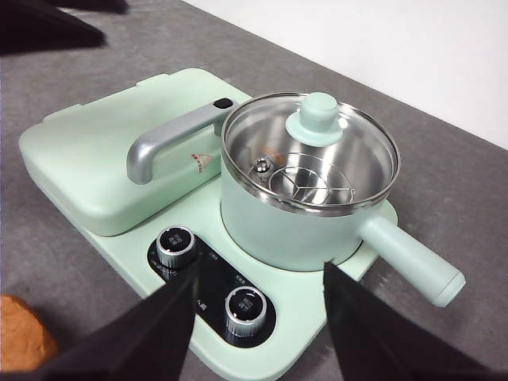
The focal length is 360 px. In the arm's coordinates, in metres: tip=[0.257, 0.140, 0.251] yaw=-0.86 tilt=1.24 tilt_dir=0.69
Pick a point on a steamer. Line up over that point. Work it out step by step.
Steamer: pixel (290, 230)
Spot straight below the gripper: below the picture
Error right in the picture ≈ 0.031 m
Error up in the picture ≈ 0.120 m
Picture right, in the arm's axes = (cos(yaw), sin(yaw)) = (cos(-0.86), sin(-0.86)) = (0.652, -0.758)
Picture up, in the arm's axes = (-sin(yaw), cos(yaw)) = (0.758, 0.652)
Move = error right × picture right + error up × picture up = 0.031 × (0.652, -0.758) + 0.120 × (0.758, 0.652) = (0.111, 0.055) m
Goal = tip + move = (0.257, 0.140) + (0.111, 0.055) = (0.368, 0.195) m
Length of the move = √(0.111² + 0.055²) = 0.124 m
Lined up before moving (within 0.02 m)? 0.124 ≥ 0.02, so no
